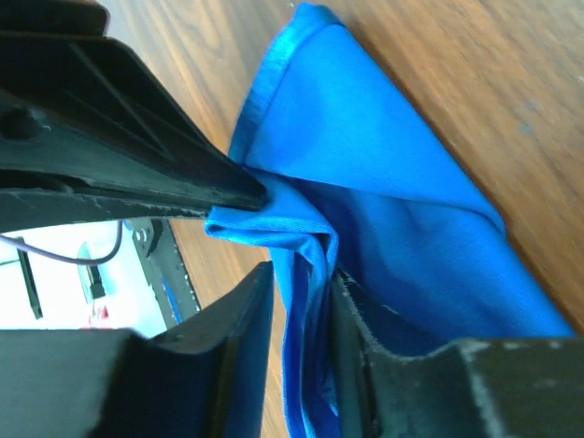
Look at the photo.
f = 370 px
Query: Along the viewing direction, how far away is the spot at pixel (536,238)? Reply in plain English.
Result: That's 90 millimeters.
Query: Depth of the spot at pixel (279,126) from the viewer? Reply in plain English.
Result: 128 millimeters or so.
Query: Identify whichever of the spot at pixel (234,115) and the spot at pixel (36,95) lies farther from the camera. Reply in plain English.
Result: The spot at pixel (234,115) lies farther out.
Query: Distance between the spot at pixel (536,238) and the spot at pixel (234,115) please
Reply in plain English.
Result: ~159 millimeters
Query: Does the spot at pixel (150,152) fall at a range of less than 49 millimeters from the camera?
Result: No.
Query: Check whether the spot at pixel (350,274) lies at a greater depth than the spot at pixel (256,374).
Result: Yes.
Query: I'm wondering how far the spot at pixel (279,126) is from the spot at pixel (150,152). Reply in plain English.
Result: The distance is about 43 millimeters.
